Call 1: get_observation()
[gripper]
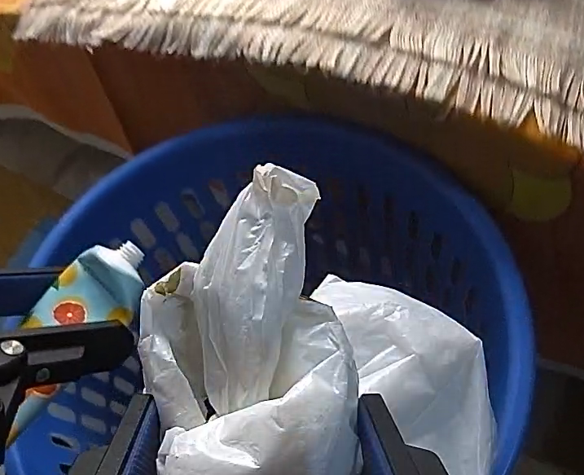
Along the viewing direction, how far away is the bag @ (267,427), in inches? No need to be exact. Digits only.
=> 4
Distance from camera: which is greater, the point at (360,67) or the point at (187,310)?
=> point at (360,67)
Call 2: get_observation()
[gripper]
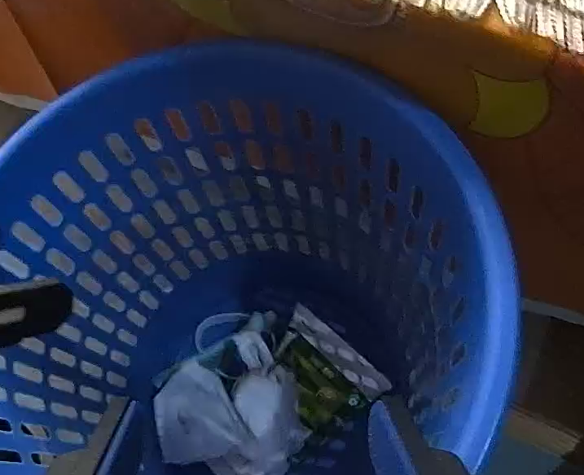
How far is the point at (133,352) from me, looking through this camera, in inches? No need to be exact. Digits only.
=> 14
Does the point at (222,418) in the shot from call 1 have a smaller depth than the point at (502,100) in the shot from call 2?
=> yes
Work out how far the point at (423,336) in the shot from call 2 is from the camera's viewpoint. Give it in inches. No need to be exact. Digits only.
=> 10
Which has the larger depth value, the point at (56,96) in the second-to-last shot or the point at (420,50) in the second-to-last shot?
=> point at (56,96) in the second-to-last shot
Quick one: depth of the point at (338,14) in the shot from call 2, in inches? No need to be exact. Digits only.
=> 7
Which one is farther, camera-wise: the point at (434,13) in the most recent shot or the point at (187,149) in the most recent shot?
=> point at (187,149) in the most recent shot
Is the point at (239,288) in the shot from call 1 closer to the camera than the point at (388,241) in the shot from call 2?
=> yes
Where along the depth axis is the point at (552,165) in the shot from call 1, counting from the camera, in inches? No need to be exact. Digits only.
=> 7
